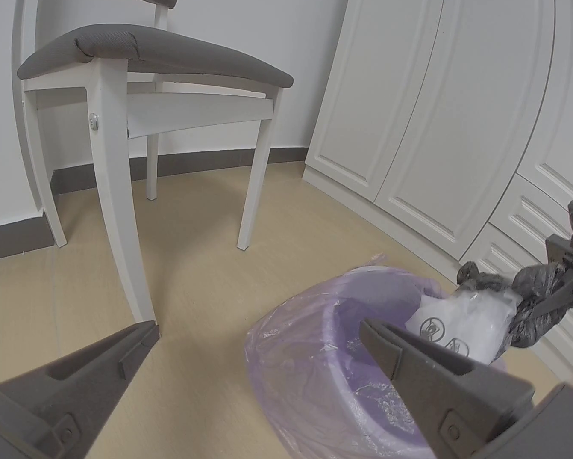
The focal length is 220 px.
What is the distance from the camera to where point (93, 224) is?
1.585 feet

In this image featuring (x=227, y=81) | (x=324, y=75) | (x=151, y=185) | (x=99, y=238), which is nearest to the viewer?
(x=227, y=81)

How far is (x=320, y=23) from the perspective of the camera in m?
0.857

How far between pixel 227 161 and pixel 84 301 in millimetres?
830

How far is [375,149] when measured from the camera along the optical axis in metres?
0.832

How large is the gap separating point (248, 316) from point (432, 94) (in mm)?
883

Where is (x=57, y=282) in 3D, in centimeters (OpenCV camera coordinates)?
(-49.0, 12.6, 32.1)

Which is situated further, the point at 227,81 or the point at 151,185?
the point at 151,185

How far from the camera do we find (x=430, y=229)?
0.762 m

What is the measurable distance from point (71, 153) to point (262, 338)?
31.84 inches

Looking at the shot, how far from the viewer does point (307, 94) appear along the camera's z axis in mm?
1099

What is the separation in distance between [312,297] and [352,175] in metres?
0.814

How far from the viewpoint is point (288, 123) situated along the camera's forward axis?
3.726 ft

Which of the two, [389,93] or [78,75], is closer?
[78,75]

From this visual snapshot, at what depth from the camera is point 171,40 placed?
117 millimetres

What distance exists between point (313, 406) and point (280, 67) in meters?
1.151

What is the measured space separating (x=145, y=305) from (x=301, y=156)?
4.199 ft

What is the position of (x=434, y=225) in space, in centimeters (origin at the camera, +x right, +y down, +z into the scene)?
(55.1, -0.8, 75.4)

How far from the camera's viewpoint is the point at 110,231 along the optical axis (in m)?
0.184

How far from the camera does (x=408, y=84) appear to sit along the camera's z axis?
25.94 inches

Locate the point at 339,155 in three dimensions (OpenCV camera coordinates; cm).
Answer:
(24.1, -32.0, 94.8)

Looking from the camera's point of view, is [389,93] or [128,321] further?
[389,93]

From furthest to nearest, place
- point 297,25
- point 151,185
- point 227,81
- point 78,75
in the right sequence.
point 297,25
point 151,185
point 227,81
point 78,75
